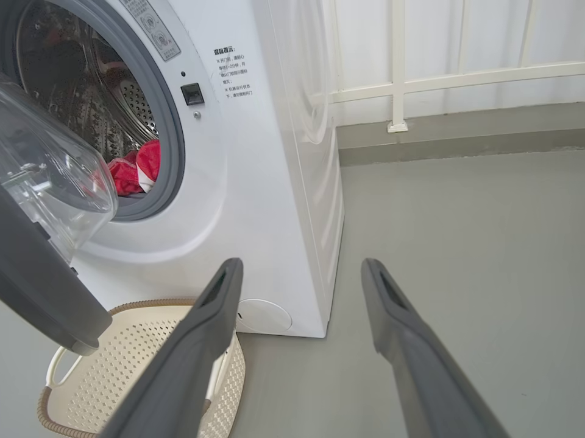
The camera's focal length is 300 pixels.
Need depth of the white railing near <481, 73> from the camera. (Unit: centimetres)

~113.1 centimetres

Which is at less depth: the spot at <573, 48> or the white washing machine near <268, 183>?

The white washing machine near <268, 183>

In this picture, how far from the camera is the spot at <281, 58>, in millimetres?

~363 millimetres

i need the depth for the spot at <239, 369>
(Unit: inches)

~19.3 inches

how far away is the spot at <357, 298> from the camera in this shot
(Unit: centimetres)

~66.9 centimetres

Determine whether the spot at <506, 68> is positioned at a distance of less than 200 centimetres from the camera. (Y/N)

Y

